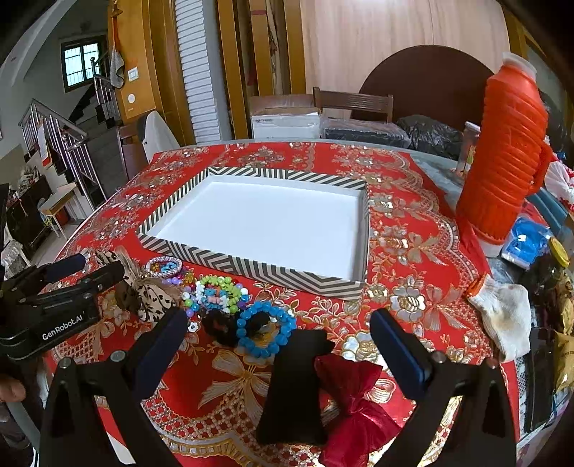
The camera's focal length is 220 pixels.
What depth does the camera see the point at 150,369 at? 65 millimetres
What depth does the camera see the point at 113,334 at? 206 millimetres
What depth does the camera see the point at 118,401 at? 40 millimetres
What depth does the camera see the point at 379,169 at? 476 millimetres
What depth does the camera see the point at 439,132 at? 623 millimetres
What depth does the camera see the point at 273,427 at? 119 millimetres
